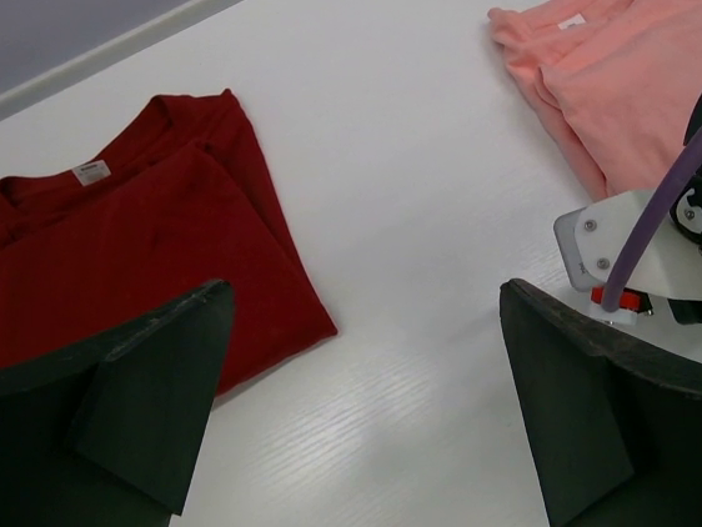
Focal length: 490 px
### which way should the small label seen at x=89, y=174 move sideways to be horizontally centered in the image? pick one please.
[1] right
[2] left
[1] right

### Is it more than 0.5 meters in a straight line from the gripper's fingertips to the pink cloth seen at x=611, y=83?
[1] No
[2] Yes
[1] No

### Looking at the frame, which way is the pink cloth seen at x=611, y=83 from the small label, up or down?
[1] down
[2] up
[2] up

